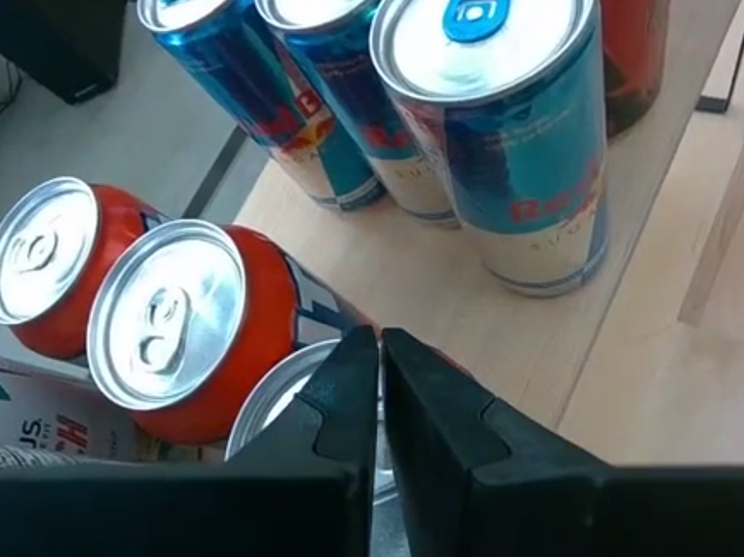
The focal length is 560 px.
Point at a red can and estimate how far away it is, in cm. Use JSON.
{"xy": [60, 239], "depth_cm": 18.5}
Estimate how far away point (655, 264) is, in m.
0.347
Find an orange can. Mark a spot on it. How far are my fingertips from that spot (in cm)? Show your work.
Where the fingertips would meet: pixel (378, 350), depth ≈ 11.0 cm
Orange can: pixel (210, 305), depth ≈ 14.7 cm
Ahead = object depth − fingertip depth = 14.7 − 11.0 = 3.7 cm
Right of the fingertips ≈ -4.1 cm
Down from the fingertips ≈ -0.5 cm
Straight-line distance = √(ahead² + right² + down²) = √(3.7² + (-4.1)² + (-0.5)²) = 5.5 cm
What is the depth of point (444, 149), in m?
0.142
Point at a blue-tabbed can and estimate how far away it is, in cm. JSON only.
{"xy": [487, 19], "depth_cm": 12.6}
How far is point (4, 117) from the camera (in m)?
2.560
